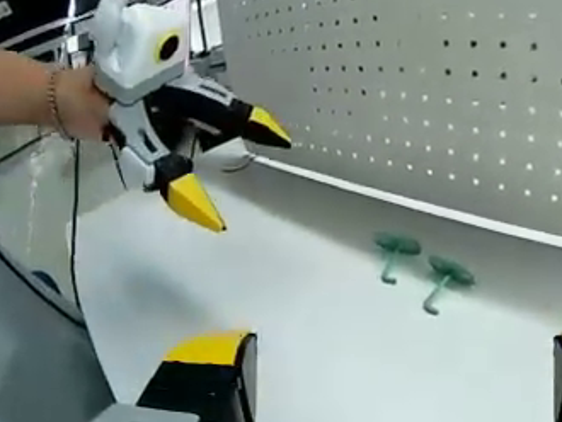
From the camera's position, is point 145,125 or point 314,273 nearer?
point 145,125

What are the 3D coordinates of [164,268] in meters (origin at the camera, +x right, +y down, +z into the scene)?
(-0.137, 0.066, 0.397)

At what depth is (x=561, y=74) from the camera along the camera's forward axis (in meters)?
0.189

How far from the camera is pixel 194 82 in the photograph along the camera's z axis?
315 mm

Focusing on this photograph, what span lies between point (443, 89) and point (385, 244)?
0.154 meters

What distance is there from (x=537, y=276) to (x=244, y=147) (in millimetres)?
565

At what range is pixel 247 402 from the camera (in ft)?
0.312

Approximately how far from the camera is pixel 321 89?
406mm

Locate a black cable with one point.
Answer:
(0, 249)

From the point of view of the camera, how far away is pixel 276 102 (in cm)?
49.3

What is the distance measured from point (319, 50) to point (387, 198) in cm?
18.9

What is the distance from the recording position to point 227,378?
0.295 feet

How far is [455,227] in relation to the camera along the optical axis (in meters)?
0.326

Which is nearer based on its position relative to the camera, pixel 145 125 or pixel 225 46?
pixel 145 125

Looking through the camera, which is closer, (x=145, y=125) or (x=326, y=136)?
(x=145, y=125)

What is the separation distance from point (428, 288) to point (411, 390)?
0.098m

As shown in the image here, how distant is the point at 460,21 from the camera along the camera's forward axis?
235 millimetres

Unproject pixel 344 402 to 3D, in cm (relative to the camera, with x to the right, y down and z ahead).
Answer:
(3.2, 12.4, 20.7)
